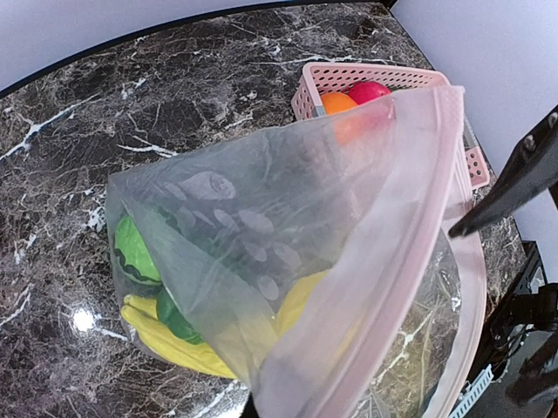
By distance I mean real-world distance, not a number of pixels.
The distance of pixel column 104, row 249 from pixel column 158, row 154 is about 131 mm.
The depth at pixel column 105, row 156 is 325 mm.
Pixel column 104, row 249 lies at roughly 302 mm from the camera.
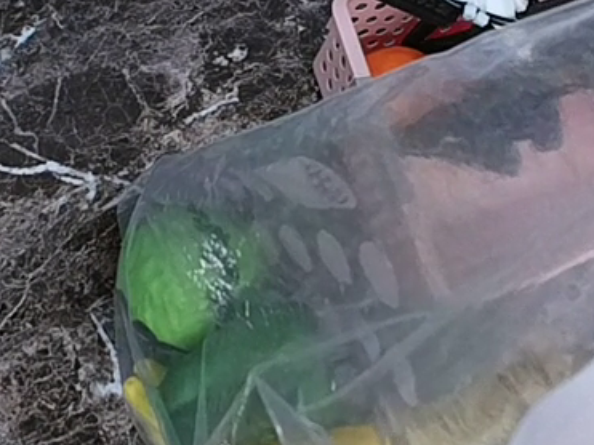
The distance of pixel column 210, row 8 from pixel column 276, row 32 is about 54 mm.
The depth at pixel column 204, row 10 is 392 mm.
Pixel column 276, row 32 lies at roughly 404 mm from the camera.
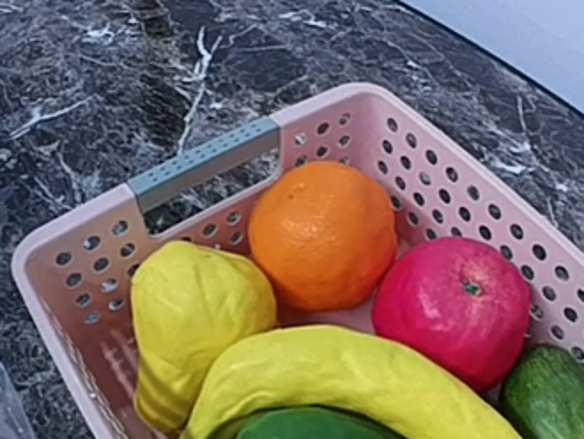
The distance of pixel column 103, row 183 from pixel column 186, row 105 is about 92 mm.
The depth at pixel column 400, row 71 is 474 mm.
Pixel column 512, row 110 lies at roughly 448 mm from the camera.
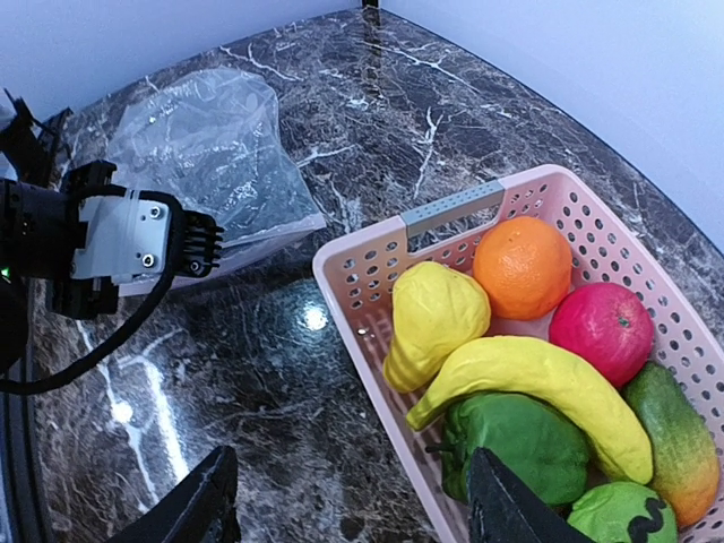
The distance of pixel column 386, row 415 from pixel column 284, row 391 is about 117 mm.
The depth at pixel column 584, row 52 is 393 mm.
Pixel column 114, row 401 lies at roughly 269 mm from the camera.
